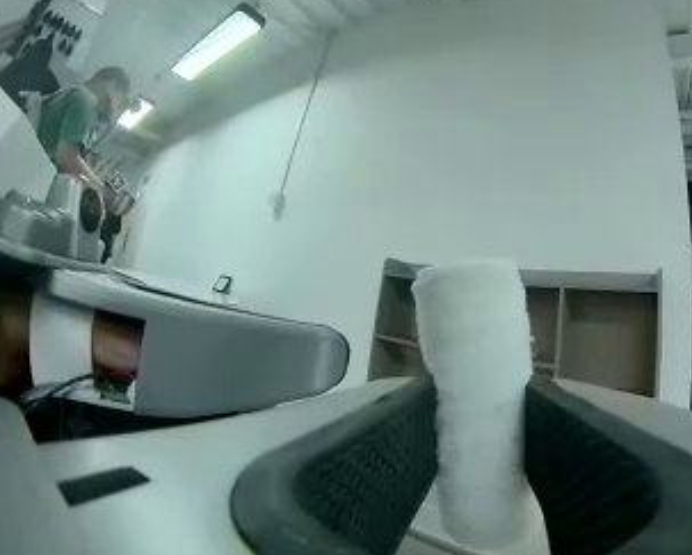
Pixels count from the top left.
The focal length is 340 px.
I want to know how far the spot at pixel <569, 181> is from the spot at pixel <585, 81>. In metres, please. 0.411 m
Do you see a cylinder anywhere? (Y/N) Y
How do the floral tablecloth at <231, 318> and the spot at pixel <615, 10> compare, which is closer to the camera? Not visible
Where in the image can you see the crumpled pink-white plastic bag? Can't see any crumpled pink-white plastic bag
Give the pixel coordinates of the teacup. Not visible
